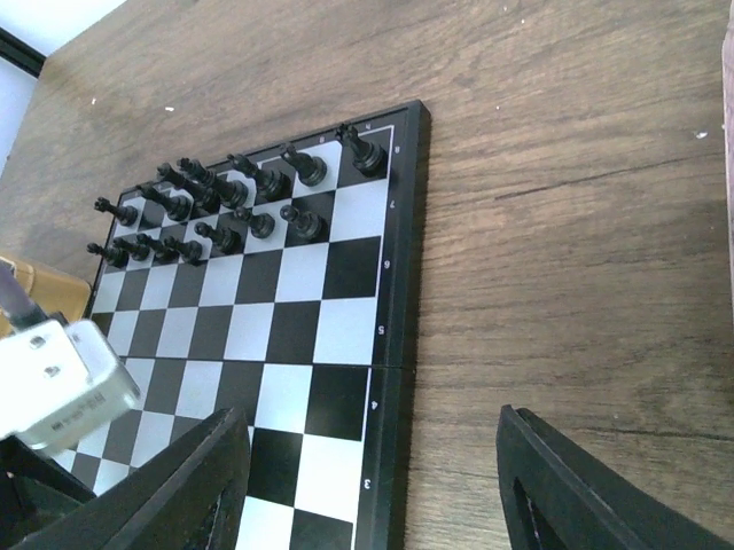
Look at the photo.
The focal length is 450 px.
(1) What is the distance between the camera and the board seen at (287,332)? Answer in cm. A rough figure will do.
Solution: 23
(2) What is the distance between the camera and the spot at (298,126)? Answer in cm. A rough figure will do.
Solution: 31
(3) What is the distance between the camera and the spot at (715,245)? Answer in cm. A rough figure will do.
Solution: 16
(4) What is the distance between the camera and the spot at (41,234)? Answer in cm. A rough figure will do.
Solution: 48
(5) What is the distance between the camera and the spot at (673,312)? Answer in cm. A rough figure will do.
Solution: 16
